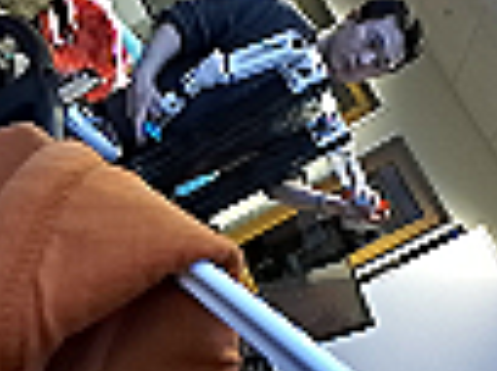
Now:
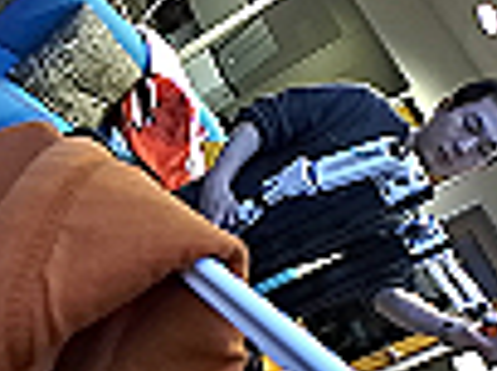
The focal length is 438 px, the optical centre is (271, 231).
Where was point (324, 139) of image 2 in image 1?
[238, 39]
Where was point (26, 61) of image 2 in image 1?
out of view
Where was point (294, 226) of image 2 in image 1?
[215, 122]
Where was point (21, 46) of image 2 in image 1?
out of view
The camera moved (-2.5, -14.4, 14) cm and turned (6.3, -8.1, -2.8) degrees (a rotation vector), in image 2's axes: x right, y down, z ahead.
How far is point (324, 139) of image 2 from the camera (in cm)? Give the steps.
Same point in image 1: (238, 39)
Lens distortion: small
Without the rotation = (238, 39) rotated by (-6.3, 8.1, 2.8) degrees = (308, 94)
Shift in y = 94 - 139 = -45 px
Pixels from centre = 94 - 231 = -137 px
Depth = (focal length · move down - pixels from centre · move ahead) / shift = (438 · (-14.4) - (-137) · 14) / (-45) = (-6307.2 - (-1918)) / (-45) = -4389.2 / (-45) = 97.5 cm
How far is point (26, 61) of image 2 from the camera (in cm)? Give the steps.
Same point in image 1: out of view, so can't triangulate
Estimated depth ≈ 133.3 cm
